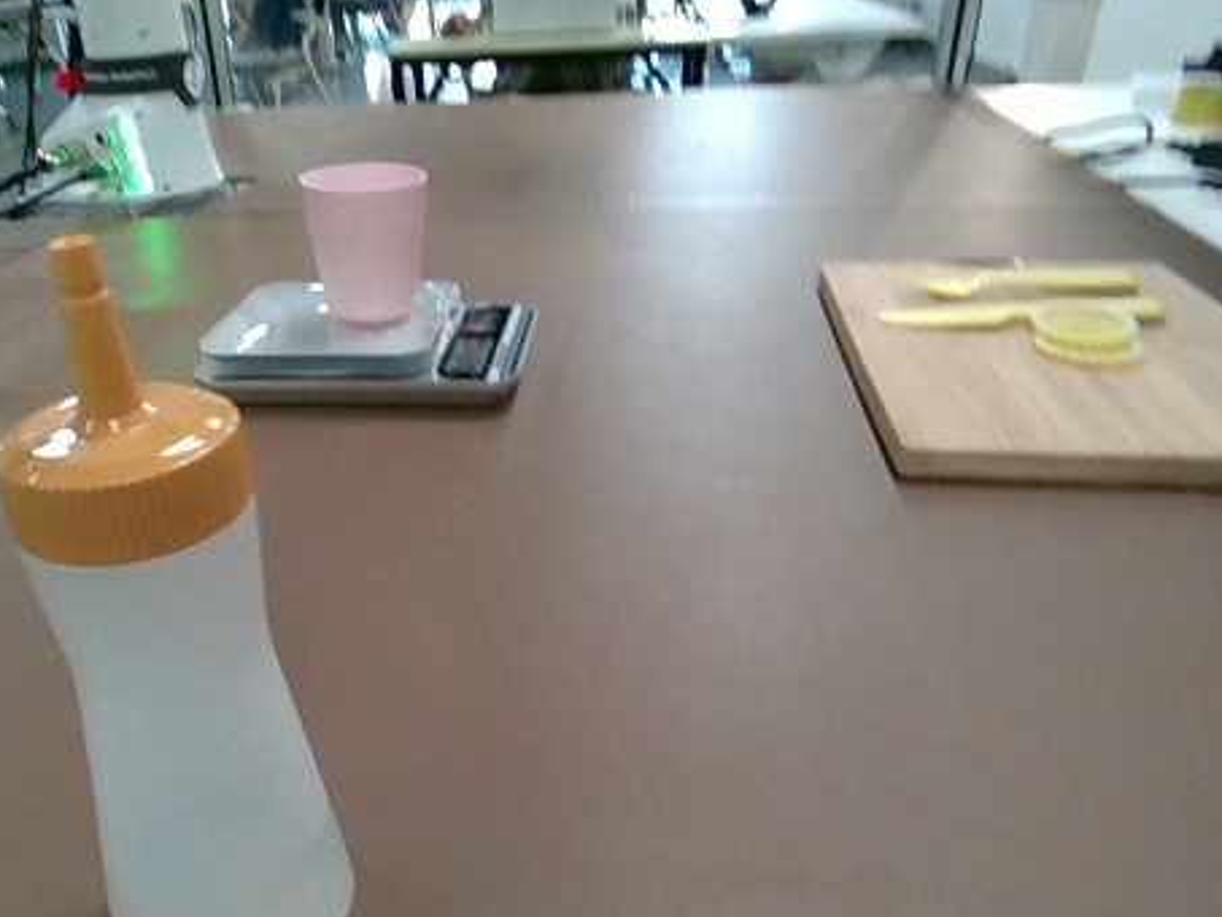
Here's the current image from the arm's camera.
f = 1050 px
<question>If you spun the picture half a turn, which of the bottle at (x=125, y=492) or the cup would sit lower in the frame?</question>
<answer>the cup</answer>
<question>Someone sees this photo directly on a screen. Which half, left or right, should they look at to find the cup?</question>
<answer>left</answer>
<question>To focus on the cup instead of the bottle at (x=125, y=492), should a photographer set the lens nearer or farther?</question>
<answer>farther</answer>
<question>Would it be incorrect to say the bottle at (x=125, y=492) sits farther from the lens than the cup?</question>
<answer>yes</answer>
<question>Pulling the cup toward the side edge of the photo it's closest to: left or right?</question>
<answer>left</answer>
